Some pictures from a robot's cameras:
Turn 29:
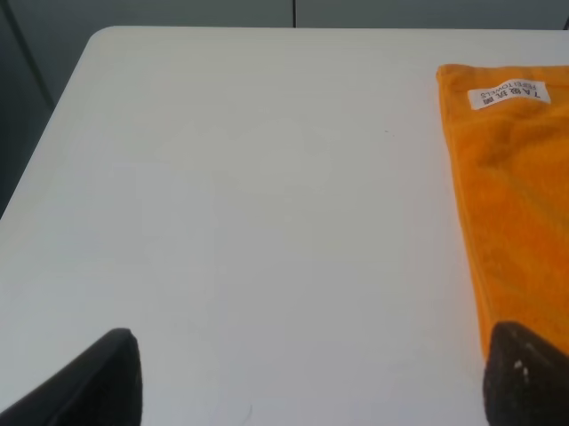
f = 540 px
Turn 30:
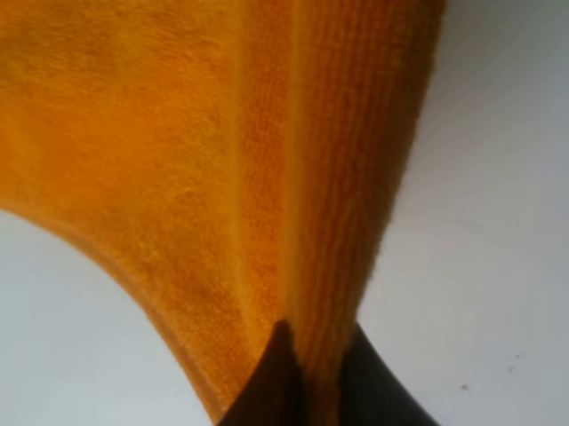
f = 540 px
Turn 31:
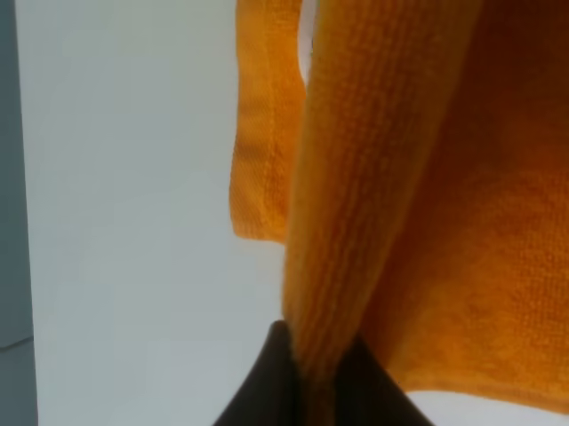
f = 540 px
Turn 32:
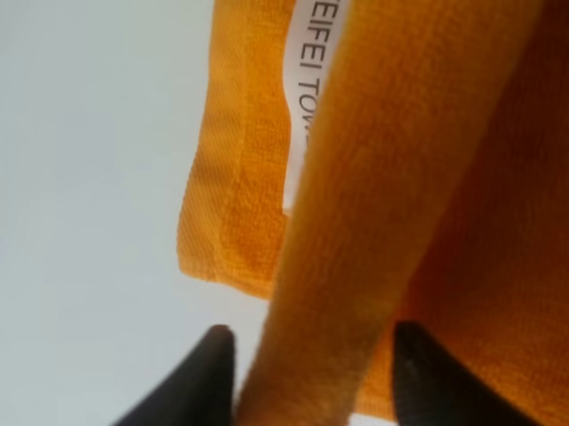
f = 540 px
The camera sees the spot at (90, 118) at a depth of 9.1 in.
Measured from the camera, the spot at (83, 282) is 9.8 in away.
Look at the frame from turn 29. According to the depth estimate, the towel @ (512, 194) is 17.8 in from the camera.
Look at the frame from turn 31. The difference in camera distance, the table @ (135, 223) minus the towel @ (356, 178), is 7.5 in.
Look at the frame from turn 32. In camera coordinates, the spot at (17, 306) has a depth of 10.8 in.
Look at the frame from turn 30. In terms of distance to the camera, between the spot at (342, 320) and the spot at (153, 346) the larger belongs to the spot at (153, 346).
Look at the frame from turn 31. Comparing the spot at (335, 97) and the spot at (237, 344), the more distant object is the spot at (237, 344).
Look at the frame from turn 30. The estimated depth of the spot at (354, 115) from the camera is 4.0 in.
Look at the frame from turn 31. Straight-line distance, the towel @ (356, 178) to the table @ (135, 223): 8.4 in.
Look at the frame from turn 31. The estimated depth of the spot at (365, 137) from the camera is 4.0 in.
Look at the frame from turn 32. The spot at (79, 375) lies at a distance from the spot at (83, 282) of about 1.9 in.
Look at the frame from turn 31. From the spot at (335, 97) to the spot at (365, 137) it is 0.4 in.
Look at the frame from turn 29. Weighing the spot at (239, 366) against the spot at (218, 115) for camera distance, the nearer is the spot at (239, 366).
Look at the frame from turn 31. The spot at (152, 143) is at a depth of 10.8 in.
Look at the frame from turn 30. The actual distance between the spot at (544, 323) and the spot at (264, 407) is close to 6.7 in.
